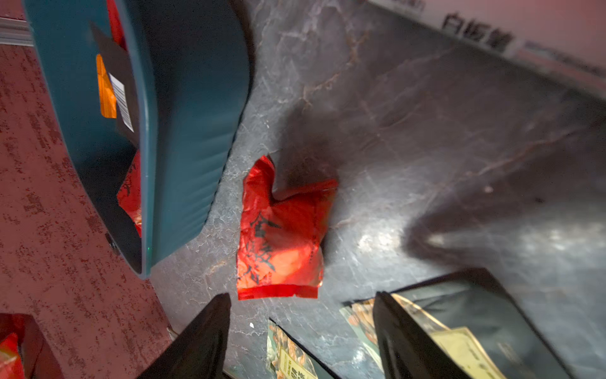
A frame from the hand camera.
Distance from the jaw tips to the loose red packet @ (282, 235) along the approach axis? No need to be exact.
2 cm.
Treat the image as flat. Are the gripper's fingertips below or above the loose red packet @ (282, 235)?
Below.
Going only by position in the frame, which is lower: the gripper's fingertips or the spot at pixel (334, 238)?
The gripper's fingertips.
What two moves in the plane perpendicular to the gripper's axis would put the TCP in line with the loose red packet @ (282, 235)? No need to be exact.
1 cm to the left / 2 cm up.
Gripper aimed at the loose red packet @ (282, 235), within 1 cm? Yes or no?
No.
